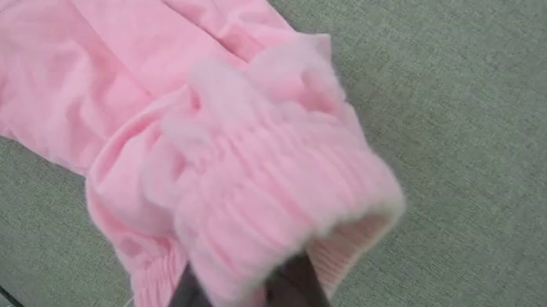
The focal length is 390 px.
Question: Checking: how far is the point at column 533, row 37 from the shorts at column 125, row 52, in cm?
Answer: Around 23.4 cm.

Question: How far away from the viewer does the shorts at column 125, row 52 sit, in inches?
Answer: Depth: 8.3 in.

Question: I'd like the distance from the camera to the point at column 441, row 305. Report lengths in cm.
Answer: The camera is 21.8 cm from the point at column 441, row 305.

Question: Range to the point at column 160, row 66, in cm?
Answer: Looks like 20.9 cm.

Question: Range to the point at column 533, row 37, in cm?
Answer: Around 23.0 cm.

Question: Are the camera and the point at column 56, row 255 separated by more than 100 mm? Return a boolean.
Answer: True

